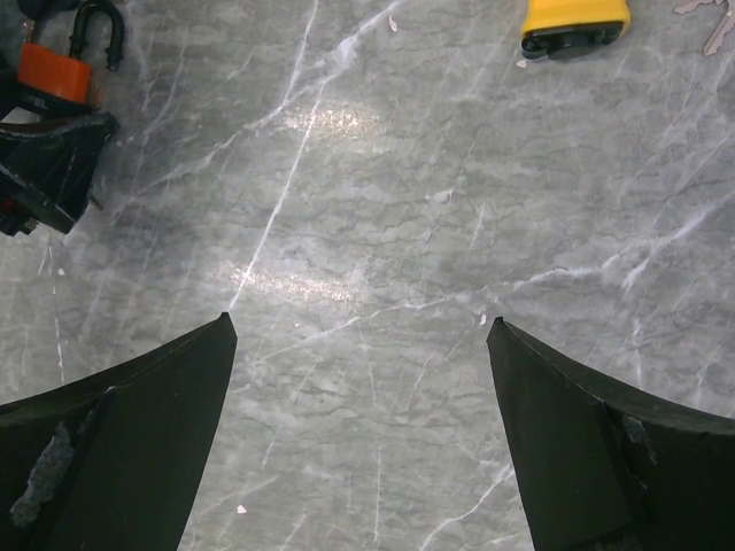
side-to-side offset of the key @ (716, 40) from fingertips
No need to be exact. Reply in plain English.
=> The side-to-side move that centers the gripper on the key @ (716, 40) is 7 in to the right.
Is the padlock @ (52, 79) beyond where the jaws end up after a 10 in advance along their pointing direction? True or false?
=> False.
How much lateral travel brings the tool tip in line with the padlock @ (52, 79)? No need to be exact. Reply in plain English.
=> To be in line with the padlock @ (52, 79), the fingertips should slide 8 in to the left.
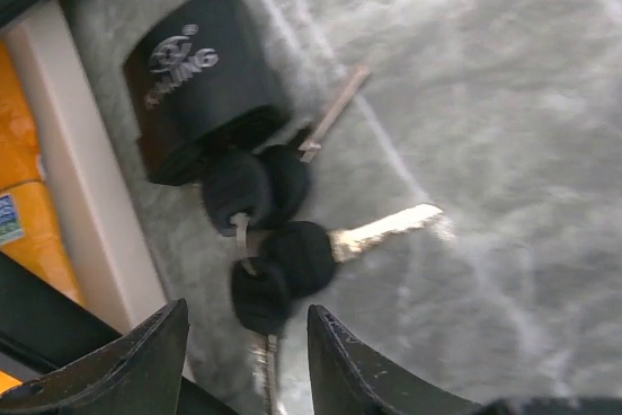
Is the key @ (308, 252) beyond where the jaws end up after a 0.3 in advance along their pointing direction? True or false?
=> True.
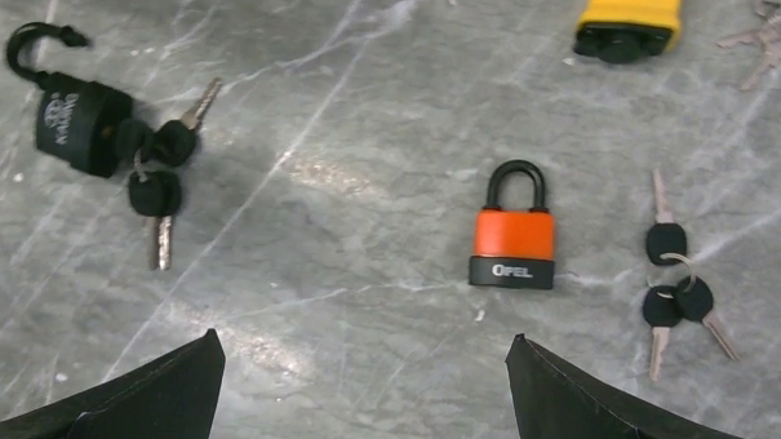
Is the black padlock @ (80, 115) beyond where the jaws end up after a 10 in advance along their pointing direction? True or false?
=> False.
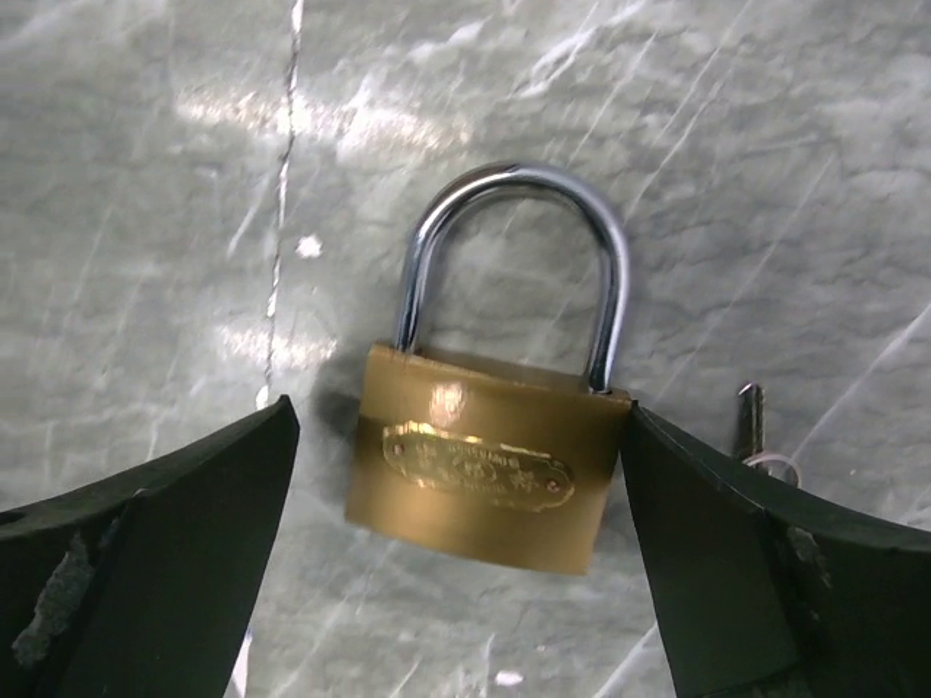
Is the steel shackle beyond where the jaws end up after a 3 in advance along their pointing direction? True or false?
=> False.
